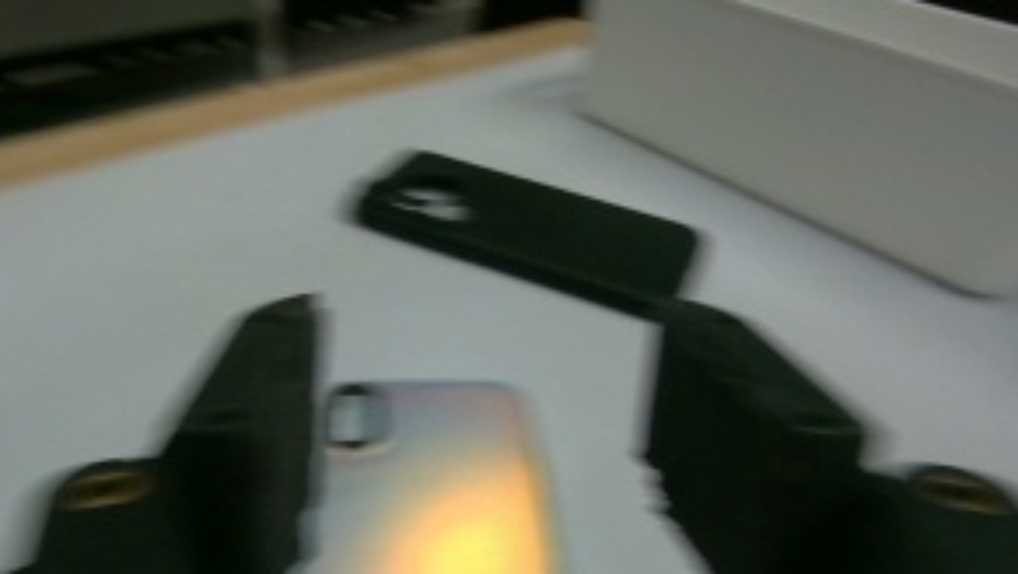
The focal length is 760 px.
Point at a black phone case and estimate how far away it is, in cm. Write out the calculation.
Position in the image: (592, 250)
Endpoints: (370, 186), (682, 276)
Size in pixels = √((682 - 370)² + (276 - 186)²) = 325 px
Physical size ≈ 15.6 cm
Distance = focal length · physical size / size in pixels = 760 · 15.6 / 325 = 36.5 cm
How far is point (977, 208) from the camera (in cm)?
33.4
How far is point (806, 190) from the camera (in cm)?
39.2
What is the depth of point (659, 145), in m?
0.453
